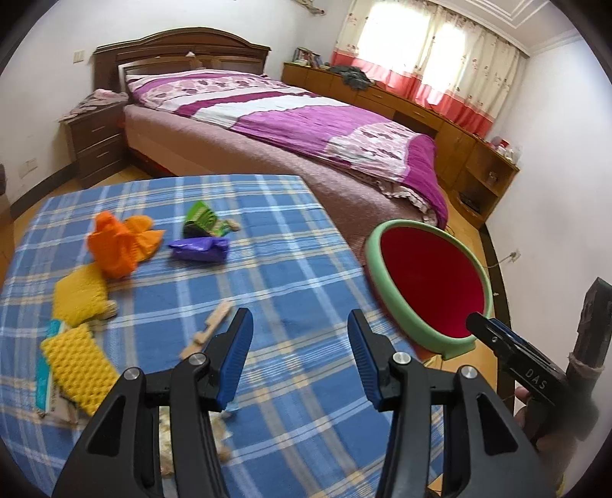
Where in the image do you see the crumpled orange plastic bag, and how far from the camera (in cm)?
(120, 245), 18.4 cm

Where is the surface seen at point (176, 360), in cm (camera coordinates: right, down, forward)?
(-11.7, 9.9, 17.8)

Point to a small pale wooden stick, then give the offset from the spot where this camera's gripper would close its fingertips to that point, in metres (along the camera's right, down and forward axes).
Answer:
(208, 329), offset (-0.089, 0.036, 0.070)

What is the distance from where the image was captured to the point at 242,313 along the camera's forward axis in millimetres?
107

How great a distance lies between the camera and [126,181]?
1.187 meters

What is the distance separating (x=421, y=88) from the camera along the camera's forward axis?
2.201 m

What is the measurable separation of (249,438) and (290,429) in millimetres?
37

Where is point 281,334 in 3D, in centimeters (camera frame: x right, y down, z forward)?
(-2.2, 8.2, 22.8)

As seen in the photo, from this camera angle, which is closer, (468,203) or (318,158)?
(318,158)

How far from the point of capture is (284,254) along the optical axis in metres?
0.307

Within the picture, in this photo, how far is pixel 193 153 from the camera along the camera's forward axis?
0.916 meters

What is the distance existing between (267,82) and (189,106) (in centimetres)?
128.3

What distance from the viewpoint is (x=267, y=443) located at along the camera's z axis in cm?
14.9

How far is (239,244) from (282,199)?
0.459 ft

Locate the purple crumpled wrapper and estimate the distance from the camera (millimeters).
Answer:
(199, 249), 251 millimeters

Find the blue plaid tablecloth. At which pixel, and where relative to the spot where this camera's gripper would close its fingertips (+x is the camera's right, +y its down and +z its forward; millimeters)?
(290, 276), offset (-15, -7, 153)

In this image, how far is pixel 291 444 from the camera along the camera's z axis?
0.152 meters

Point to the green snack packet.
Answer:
[202,222]

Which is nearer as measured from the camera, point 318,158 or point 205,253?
point 205,253

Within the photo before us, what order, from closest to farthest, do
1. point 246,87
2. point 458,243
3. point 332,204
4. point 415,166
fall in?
point 458,243 → point 332,204 → point 415,166 → point 246,87

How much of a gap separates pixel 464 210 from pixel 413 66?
2017 millimetres

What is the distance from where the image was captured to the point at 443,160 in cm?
228.7
